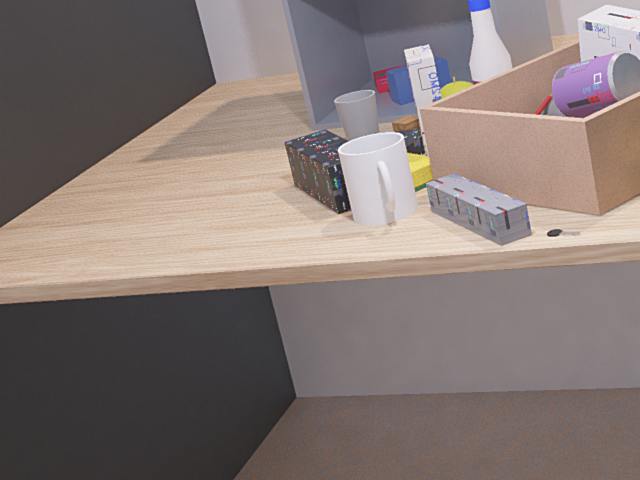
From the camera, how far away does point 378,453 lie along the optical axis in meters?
2.838

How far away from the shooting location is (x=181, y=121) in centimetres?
265.9

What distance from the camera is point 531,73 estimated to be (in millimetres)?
1937

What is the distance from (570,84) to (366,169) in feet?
0.971

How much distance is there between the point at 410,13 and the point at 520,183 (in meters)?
0.857

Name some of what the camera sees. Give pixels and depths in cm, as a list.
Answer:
- cup (358,114): 206.1 cm
- box (479,209): 164.0 cm

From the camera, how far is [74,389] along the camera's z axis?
2.366m

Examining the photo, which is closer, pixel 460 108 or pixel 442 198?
pixel 442 198

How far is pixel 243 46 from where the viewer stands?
2.878 metres

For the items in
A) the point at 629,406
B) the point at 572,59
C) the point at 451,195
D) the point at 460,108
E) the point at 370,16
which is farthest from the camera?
the point at 629,406

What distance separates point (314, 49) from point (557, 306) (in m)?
0.861

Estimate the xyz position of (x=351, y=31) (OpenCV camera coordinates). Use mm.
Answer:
(59, -393, 2507)

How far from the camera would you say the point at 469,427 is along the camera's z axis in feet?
9.370

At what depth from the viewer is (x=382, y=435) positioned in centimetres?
291.0

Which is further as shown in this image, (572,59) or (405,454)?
(405,454)

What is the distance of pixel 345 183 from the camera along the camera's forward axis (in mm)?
1864

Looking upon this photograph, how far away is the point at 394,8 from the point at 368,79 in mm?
146

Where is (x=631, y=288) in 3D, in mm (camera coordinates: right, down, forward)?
(649, 101, 2772)
